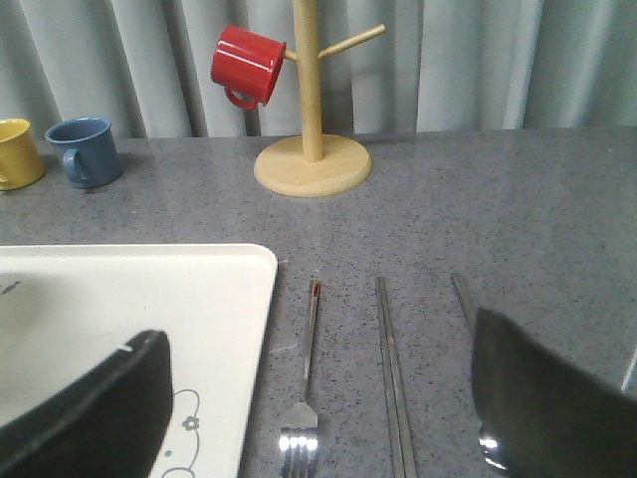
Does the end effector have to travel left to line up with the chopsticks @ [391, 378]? nope
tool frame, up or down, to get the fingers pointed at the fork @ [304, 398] down
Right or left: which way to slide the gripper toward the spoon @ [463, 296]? right
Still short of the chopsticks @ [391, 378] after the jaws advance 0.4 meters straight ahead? nope
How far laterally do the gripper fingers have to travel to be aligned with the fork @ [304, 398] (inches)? 0.5 inches left
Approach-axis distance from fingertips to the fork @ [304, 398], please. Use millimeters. 186 millimeters
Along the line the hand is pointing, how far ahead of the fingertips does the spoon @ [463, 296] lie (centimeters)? 27.6 centimeters
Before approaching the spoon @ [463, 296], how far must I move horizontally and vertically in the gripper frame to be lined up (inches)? 4.8 inches right and 5.2 inches down
